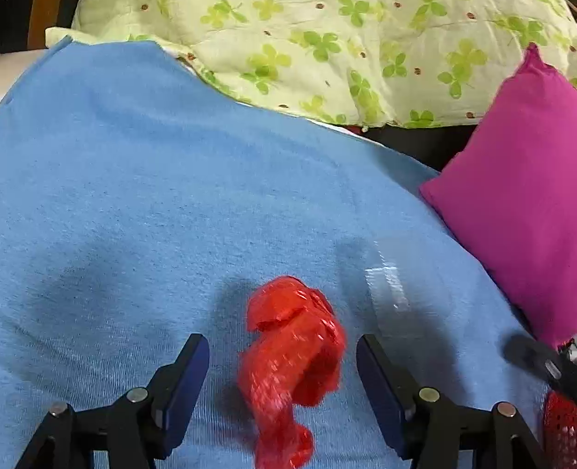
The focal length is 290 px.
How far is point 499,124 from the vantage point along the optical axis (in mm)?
317

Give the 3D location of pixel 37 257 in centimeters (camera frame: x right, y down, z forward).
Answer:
(-18.2, 1.0, 14.6)

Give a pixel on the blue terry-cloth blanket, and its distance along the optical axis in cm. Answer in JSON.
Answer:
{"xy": [118, 208], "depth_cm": 20.6}

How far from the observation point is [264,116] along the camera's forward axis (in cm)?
44.5

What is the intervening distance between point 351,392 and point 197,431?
0.099 meters

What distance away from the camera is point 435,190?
43.3 cm

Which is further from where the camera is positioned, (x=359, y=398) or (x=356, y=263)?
(x=356, y=263)

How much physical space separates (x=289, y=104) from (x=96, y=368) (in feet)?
1.973

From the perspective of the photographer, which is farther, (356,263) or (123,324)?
(356,263)

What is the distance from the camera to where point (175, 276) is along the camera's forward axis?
0.596 ft

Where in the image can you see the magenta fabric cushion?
(549, 208)

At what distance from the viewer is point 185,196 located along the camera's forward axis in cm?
24.1

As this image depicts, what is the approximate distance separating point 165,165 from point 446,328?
0.319 m

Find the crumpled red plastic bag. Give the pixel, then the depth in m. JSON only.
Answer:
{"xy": [290, 375], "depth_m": 0.109}

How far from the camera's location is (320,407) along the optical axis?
0.482 feet

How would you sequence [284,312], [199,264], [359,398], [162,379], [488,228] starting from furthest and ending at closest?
1. [488,228]
2. [199,264]
3. [359,398]
4. [284,312]
5. [162,379]

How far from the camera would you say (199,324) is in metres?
0.163

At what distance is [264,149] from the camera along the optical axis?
346 millimetres

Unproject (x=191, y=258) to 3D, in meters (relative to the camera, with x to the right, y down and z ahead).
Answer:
(-0.070, 0.017, 0.197)

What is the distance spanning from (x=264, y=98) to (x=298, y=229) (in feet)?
1.377
